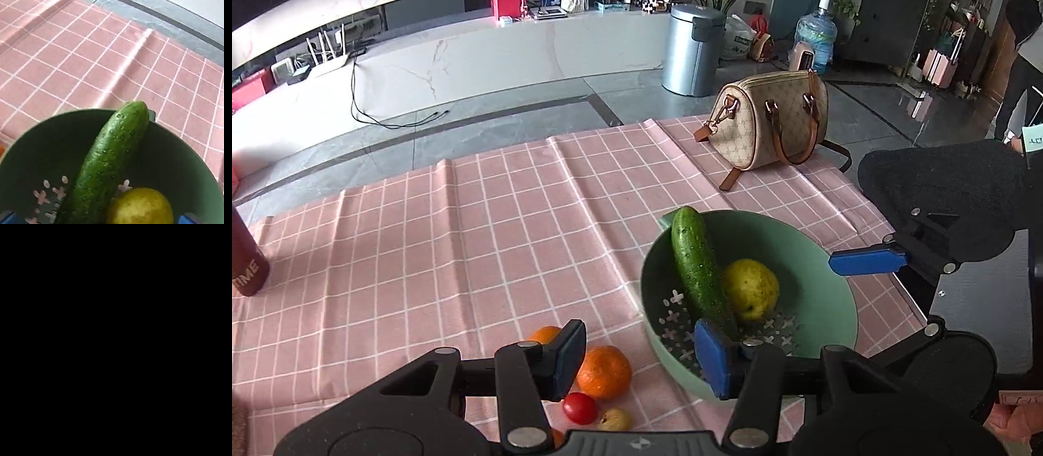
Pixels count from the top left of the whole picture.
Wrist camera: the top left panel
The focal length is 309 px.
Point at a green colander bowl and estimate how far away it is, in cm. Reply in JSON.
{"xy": [198, 163], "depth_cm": 26.5}
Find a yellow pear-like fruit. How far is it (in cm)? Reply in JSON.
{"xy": [139, 220], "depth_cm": 24.3}
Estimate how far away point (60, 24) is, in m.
0.469
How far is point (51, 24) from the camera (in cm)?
46.5
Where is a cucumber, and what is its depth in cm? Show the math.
Location: (103, 171)
Edge pixels: (79, 171), (116, 190)
Apparent size = √((116 − 79)² + (190 − 171)²) = 42 px
Physical size ≈ 3.4 cm
Distance = focal length × physical size / apparent size = 309 × 3.4 / 42 = 25.0 cm
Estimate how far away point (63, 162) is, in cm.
29.1
